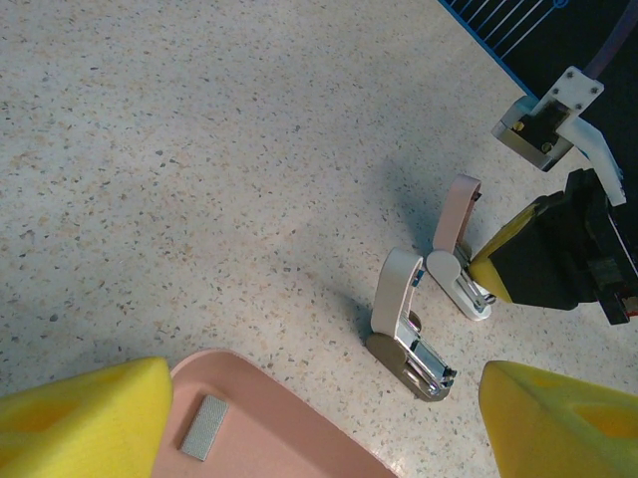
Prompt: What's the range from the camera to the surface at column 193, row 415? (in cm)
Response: 18.0

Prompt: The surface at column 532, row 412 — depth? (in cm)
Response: 7.1

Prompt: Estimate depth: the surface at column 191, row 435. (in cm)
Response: 17.4

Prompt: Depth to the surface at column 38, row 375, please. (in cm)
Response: 16.2

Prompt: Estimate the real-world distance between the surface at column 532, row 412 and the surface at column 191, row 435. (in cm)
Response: 15.2

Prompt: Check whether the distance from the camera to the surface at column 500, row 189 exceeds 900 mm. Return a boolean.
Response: False

